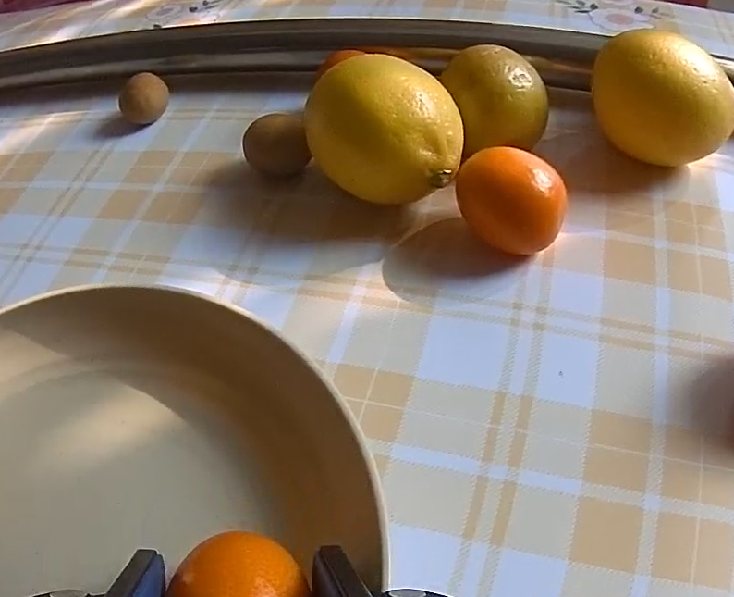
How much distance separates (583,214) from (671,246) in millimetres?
36

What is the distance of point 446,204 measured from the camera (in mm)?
269

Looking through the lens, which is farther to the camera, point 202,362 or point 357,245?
point 357,245

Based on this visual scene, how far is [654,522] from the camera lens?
17.6 cm

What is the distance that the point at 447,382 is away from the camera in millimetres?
214

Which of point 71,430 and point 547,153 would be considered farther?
point 547,153

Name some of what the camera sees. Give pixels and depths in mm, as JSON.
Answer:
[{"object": "smaller orange", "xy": [238, 589], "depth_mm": 119}, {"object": "plate", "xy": [104, 404], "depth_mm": 214}]

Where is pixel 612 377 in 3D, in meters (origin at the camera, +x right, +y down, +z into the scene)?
(0.079, 0.022, 0.210)

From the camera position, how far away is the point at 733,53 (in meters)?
0.34

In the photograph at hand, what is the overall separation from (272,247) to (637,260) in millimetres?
138

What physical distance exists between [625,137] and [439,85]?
0.08 meters

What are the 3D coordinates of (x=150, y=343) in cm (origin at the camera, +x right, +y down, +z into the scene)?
(-7.0, 1.4, 21.6)

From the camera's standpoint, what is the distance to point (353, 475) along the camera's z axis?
0.17 meters

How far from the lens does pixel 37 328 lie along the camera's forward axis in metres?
0.22

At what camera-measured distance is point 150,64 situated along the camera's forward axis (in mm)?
356

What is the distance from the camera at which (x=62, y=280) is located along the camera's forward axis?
0.27 meters

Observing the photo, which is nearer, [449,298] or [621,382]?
[621,382]

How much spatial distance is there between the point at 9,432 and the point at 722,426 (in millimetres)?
234
